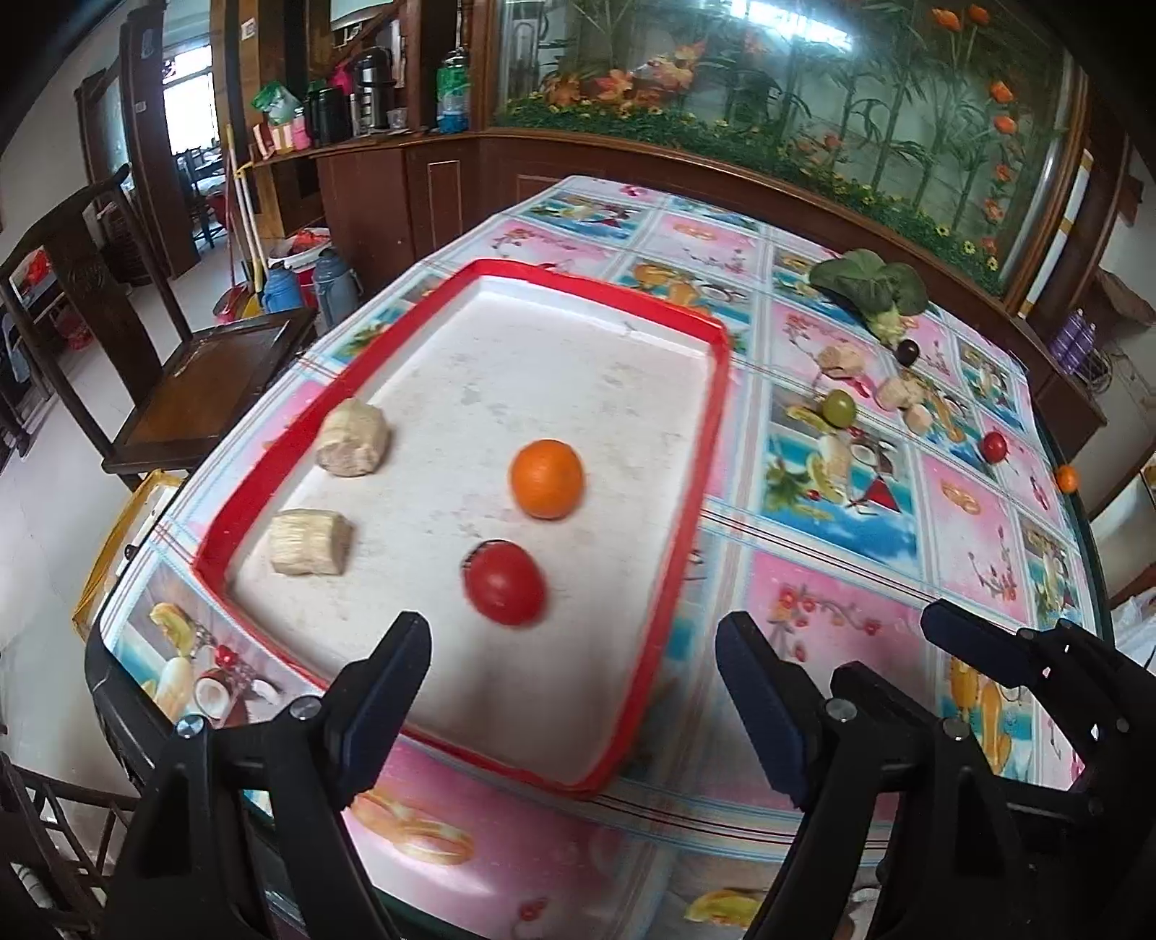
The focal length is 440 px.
[request] need width of the tomato near 503,582
[reply] Edge to edge, the tomato near 503,582 spans 3.6 centimetres.
[request] What width must the gripper clear to close on the orange near 548,481?
[reply] The span of the orange near 548,481 from edge to edge is 3.3 centimetres.
[request] Determine whether the green fruit near 840,409 or the pale chunk near 351,442 is closer to the camera.
[reply] Between the green fruit near 840,409 and the pale chunk near 351,442, the one closer to the camera is the pale chunk.
[request] Compare the depth of the tomato near 503,582 and the orange near 548,481. Which is farther?
[reply] As for the tomato near 503,582 and the orange near 548,481, the farther away is the orange.
